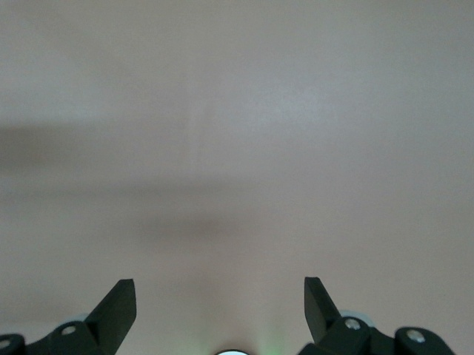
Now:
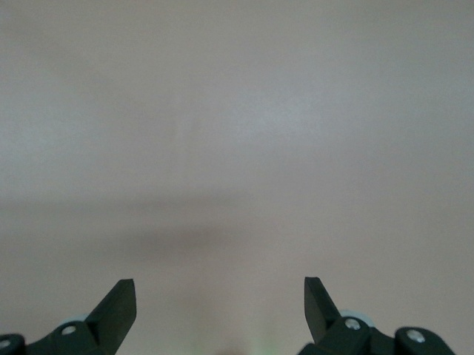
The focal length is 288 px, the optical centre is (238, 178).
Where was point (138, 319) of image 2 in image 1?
[145, 306]
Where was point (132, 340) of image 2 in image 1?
[138, 327]
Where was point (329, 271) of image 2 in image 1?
[339, 266]
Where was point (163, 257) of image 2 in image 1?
[171, 246]
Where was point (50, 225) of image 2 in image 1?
[59, 210]
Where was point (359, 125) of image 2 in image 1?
[378, 117]
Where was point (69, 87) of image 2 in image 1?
[79, 69]
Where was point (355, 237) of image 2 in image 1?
[369, 233]
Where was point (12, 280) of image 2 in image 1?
[21, 263]
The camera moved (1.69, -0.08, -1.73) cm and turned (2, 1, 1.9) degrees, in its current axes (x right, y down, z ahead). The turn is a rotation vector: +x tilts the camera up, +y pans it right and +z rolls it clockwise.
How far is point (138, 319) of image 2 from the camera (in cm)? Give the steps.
Match in image 1: (145, 306)
Lens distortion: small
Without the rotation = (145, 306) rotated by (-2, -1, -1.9) degrees = (142, 322)
Disparity in x = 142 - 138 = 4 px, too small to triangulate
Depth by eye ≈ 70.6 cm
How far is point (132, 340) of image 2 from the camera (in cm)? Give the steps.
Match in image 1: (138, 327)
Lens distortion: small
Without the rotation = (138, 327) rotated by (-2, -1, -1.9) degrees = (136, 344)
Disparity in x = 136 - 132 = 4 px, too small to triangulate
Depth by eye ≈ 71.3 cm
